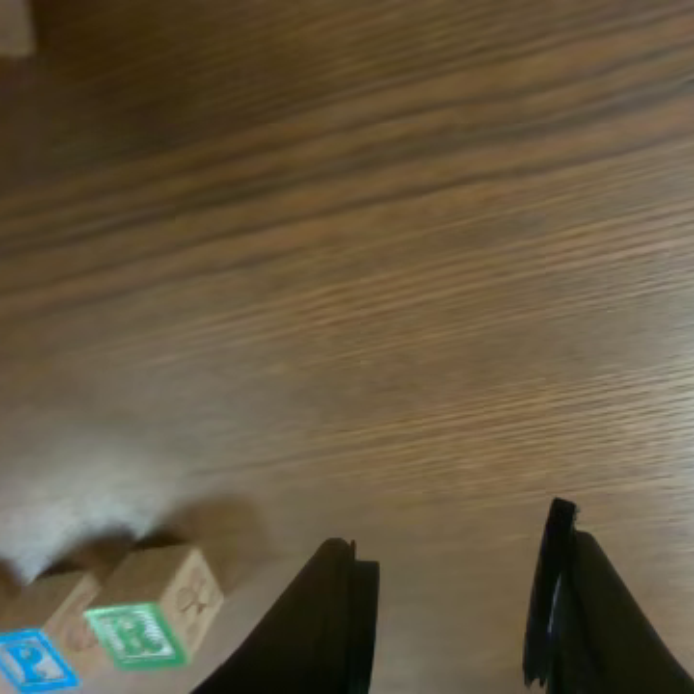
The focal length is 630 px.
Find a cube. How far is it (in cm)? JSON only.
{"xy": [155, 608], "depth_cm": 21.0}
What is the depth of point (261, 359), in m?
0.200
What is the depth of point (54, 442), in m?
0.225
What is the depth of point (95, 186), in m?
0.184
